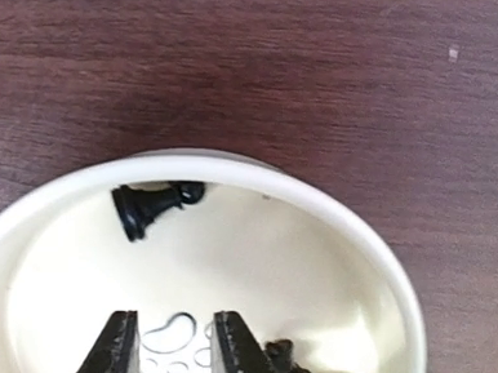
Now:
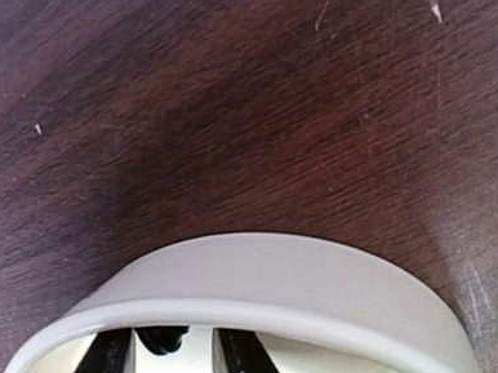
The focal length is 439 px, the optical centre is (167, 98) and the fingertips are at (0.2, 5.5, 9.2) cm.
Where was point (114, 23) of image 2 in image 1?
out of view
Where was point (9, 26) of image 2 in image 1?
out of view
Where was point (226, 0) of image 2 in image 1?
out of view
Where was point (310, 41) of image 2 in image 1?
[373, 20]
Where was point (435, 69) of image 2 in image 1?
[437, 86]
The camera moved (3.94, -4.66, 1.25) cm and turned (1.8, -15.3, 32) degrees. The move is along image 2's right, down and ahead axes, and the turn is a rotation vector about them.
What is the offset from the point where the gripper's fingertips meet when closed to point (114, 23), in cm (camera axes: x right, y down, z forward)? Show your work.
Match in image 1: out of view, so can't triangulate
Estimated depth ~ 11.1 cm
Right of the camera = (x - centre x) * depth / focal length = (114 - 167) * 11.1 / 439 = -1.3 cm
Down from the camera = (y - centre y) * depth / focal length = (23 - 98) * 11.1 / 439 = -1.9 cm
Offset = (right, down, depth) - fingertips = (-1.3, -1.9, 11.1) - (0.2, 5.5, 9.2) = (-1.5, -7.4, 1.9) cm
Is that point where the fingertips would close? no
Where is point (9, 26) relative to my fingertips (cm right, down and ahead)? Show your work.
Match in image 1: out of view, so can't triangulate
Estimated depth ~ 12.3 cm
Right of the camera ~ -4.7 cm
Down from the camera ~ -2.1 cm
Offset = (right, down, depth) - fingertips = (-4.7, -2.1, 12.3) - (0.2, 5.5, 9.2) = (-4.9, -7.6, 3.1) cm
Is that point where the fingertips would close? no
